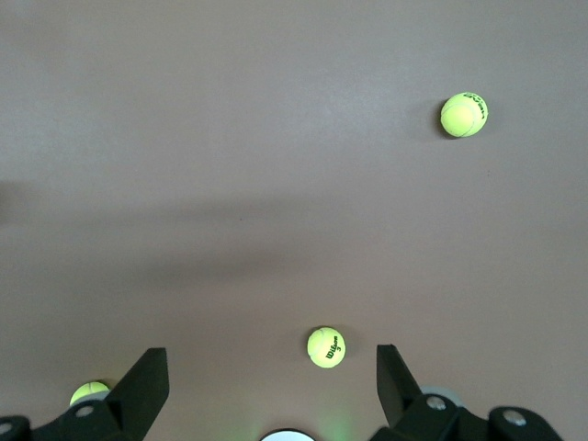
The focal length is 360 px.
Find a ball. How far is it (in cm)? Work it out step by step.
Location: (464, 112)
Edge pixels: (454, 95), (474, 134)
Size in the image = √((474 - 454)² + (134 - 95)²) = 44 px
Physical size ≈ 6.6 cm
Depth = focal length × physical size / size in the image = 360 × 6.6 / 44 = 54.0 cm
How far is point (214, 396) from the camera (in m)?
0.701
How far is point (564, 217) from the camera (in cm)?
61.2
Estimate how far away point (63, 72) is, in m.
0.582
